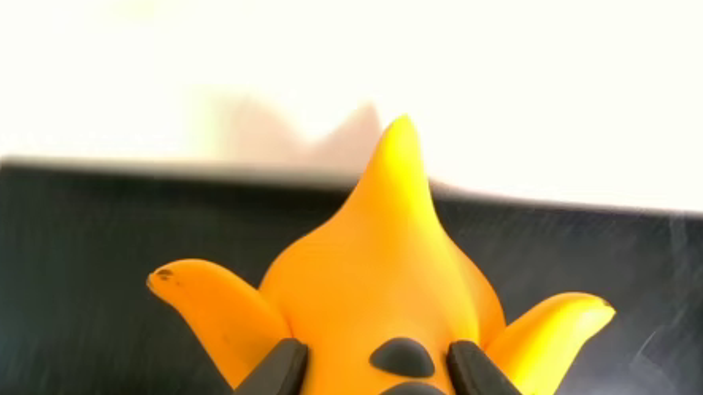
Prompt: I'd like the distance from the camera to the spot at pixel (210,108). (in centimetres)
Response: 19.9 centimetres

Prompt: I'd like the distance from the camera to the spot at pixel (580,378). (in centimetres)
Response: 24.7 centimetres

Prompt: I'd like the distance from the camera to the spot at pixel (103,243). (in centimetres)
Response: 28.2 centimetres

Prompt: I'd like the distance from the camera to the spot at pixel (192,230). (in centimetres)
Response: 27.8 centimetres

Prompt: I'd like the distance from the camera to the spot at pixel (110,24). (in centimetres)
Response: 20.5 centimetres

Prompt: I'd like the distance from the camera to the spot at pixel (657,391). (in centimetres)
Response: 24.3 centimetres

